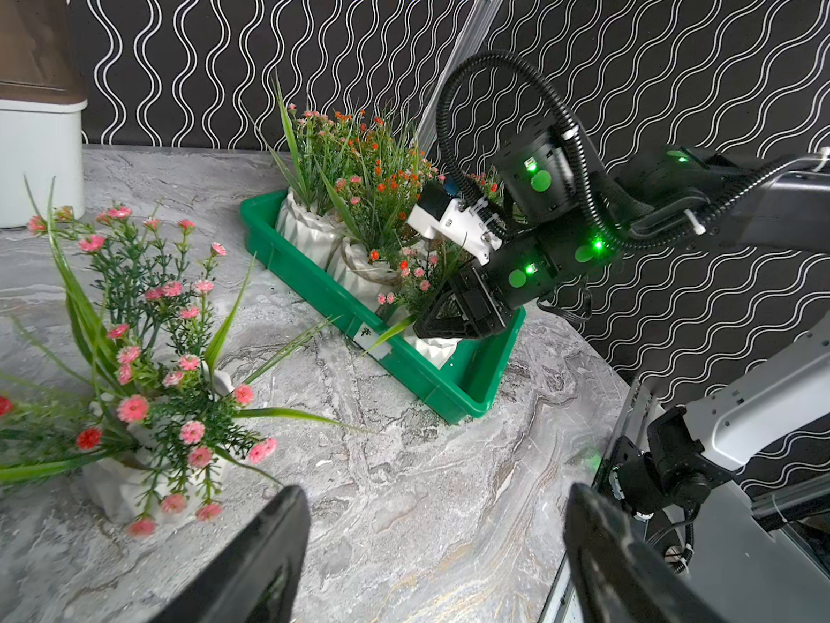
Is the gap between the fingertips and the storage box at pixel (434, 384) smaller than 0.1 m? Return a boolean. Answer: false
